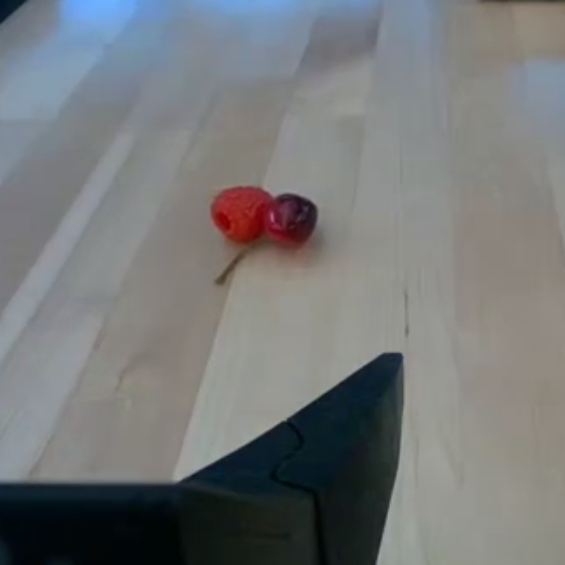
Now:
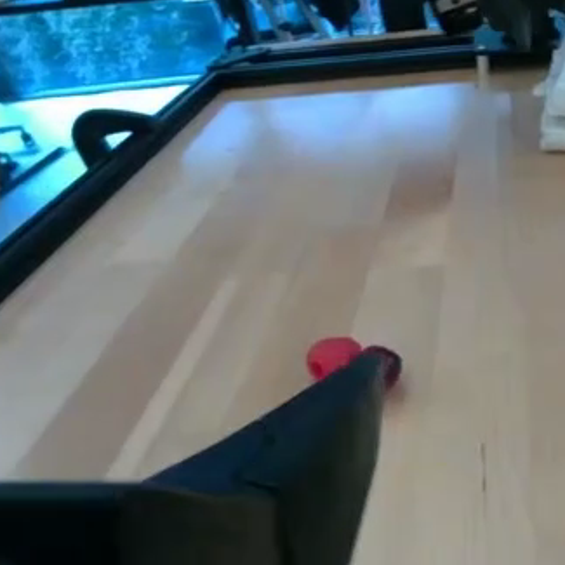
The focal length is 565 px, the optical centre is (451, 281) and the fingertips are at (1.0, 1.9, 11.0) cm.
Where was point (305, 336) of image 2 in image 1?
[210, 187]
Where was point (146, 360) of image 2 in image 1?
[28, 221]
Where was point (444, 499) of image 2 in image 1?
[362, 344]
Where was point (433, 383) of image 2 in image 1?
[352, 230]
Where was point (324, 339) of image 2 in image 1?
[230, 189]
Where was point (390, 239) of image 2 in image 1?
[306, 90]
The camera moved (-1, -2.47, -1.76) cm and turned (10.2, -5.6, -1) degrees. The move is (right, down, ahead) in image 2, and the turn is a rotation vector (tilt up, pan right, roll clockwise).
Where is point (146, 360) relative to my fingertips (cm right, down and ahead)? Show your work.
Same point in image 1: (28, 221)
Lens distortion: small
Without the rotation = (28, 221) rotated by (-10.2, 5.6, 1) degrees = (110, 316)
Parallax in y = 316 − 360 = -44 px
Pixels from centre = 316 − 281 = 35 px
Depth = (focal length × move down − pixels from centre × move ahead) / parallax = (565 × (-2.47) − 35 × (-1.76)) / (-44) = (-1395.55 − (-61.6)) / (-44) = -1333.95 / (-44) = 30.3 cm
Right of the camera = (x − centre x) × depth / focal length = (146 − 451) × 30.3 / 565 = -16.4 cm
Down from the camera = (y − centre y) × depth / focal length = (360 − 281) × 30.3 / 565 = 4.2 cm
Offset = (right, down, depth) − fingertips = (-16.4, 4.2, 30.3) − (1.0, 1.9, 11.0) = (-17.4, 2.3, 19.3) cm
Between the fingers? no
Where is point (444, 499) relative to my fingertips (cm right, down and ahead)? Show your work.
Same point in image 1: (362, 344)
Lens distortion: small
Without the rotation = (362, 344) rotated by (-10.2, 5.6, 1) degrees = (414, 447)
Parallax in y = 447 − 499 = -52 px
Pixels from centre = 447 − 281 = 166 px
Depth = (focal length × move down − pixels from centre × move ahead) / parallax = (565 × (-2.47) − 166 × (-1.76)) / (-52) = (-1395.55 − (-292.16)) / (-52) = -1103.39 / (-52) = 21.2 cm
Right of the camera = (x − centre x) × depth / focal length = (444 − 451) × 21.2 / 565 = -0.3 cm
Down from the camera = (y − centre y) × depth / focal length = (499 − 281) × 21.2 / 565 = 8.2 cm
Offset = (right, down, depth) − fingertips = (-0.3, 8.2, 21.2) − (1.0, 1.9, 11.0) = (-1.3, 6.3, 10.2) cm
Between the fingers? no
